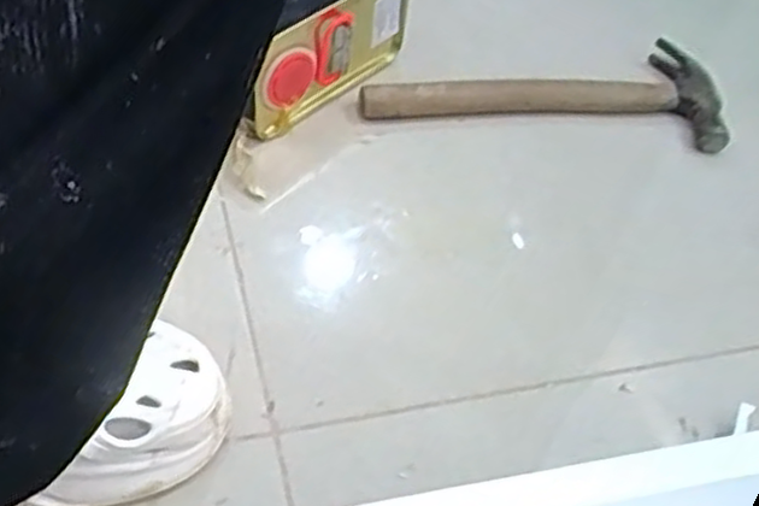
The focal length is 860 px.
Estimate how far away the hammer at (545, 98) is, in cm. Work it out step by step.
Edge pixels: (360, 91), (727, 126)
Physical span across the line of sight ≈ 29.4 cm
Apparent span = sqrt((727 - 360)^2 + (126 - 91)^2) = 369 px
Distance = focal length * physical span / apparent span = 860 * 29.4 / 369 = 68.5 cm
